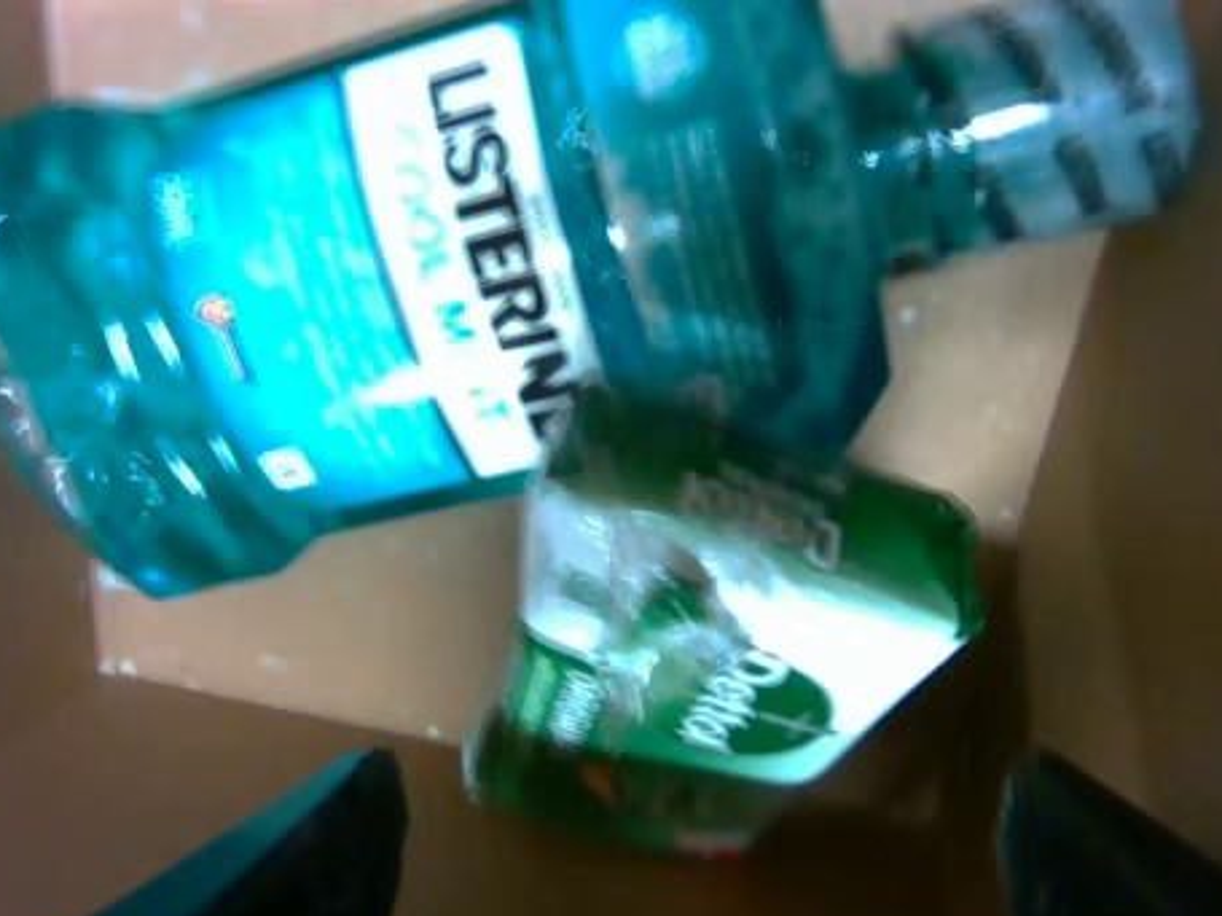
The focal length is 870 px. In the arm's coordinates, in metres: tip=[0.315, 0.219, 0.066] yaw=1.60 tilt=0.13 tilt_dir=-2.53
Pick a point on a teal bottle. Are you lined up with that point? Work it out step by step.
Teal bottle: pixel (294, 283)
Where the gripper would land: (697, 708)
Error right in the picture ≈ -0.056 m
Error up in the picture ≈ 0.052 m
Picture right, in the arm's axes = (cos(yaw), sin(yaw)) = (cos(1.60), sin(1.60)) = (-0.029, 1.000)
Picture up, in the arm's axes = (-sin(yaw), cos(yaw)) = (-1.000, -0.029)
Move = error right × picture right + error up × picture up = -0.056 × (-0.029, 1.000) + 0.052 × (-1.000, -0.029) = (-0.050, -0.058) m
Target = tip + move = (0.315, 0.219) + (-0.050, -0.058) = (0.265, 0.161) m
Length of the move = √((-0.050)² + (-0.058)²) = 0.077 m
Lined up (within 0.02 m)? 0.077 ≥ 0.02, so no
